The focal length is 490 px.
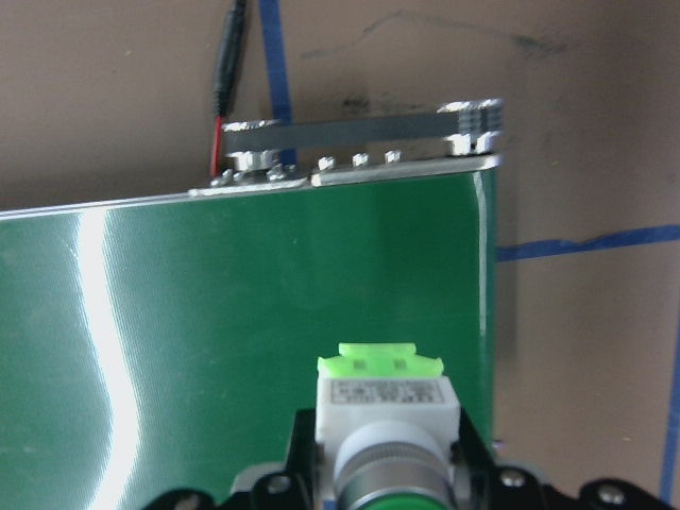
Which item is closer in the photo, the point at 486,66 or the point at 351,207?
the point at 351,207

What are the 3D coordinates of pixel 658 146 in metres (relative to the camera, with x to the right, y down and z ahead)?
(0.180, -0.062, 0.281)

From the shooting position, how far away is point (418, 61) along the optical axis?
259mm

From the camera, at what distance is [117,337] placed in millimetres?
217

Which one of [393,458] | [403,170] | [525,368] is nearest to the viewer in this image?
[393,458]

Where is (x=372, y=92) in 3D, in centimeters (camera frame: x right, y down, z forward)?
(1.5, -8.6, 26.2)

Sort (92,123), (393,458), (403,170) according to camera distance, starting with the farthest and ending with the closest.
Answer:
(92,123) → (403,170) → (393,458)

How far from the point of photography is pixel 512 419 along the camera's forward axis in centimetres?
32.4

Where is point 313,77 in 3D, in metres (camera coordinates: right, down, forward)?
(-0.016, -0.093, 0.258)

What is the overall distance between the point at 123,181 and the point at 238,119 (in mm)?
71

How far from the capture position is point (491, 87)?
266 mm

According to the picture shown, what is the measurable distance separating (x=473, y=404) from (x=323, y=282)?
0.317 feet

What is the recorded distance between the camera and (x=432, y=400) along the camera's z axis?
0.463ft

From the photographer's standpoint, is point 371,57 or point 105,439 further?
point 371,57

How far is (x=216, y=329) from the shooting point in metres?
0.219

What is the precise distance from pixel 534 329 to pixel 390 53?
0.612 feet

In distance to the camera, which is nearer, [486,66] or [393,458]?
[393,458]

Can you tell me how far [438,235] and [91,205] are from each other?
146mm

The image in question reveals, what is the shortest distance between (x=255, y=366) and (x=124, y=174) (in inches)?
5.01

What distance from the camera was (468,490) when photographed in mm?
123

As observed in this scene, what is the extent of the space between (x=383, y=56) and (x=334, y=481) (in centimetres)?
20.7

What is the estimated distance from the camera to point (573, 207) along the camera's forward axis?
288mm

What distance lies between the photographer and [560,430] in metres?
0.330
